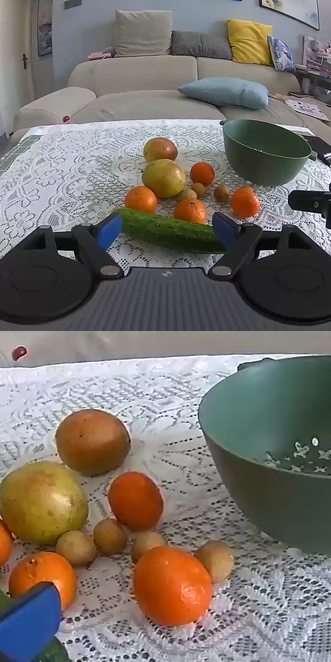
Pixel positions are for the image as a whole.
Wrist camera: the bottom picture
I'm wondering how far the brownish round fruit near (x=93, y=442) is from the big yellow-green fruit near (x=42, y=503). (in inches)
3.8 in

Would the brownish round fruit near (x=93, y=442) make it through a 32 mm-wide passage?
no

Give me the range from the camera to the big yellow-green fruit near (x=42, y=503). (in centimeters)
30.1 cm

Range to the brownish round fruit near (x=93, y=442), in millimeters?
382 mm

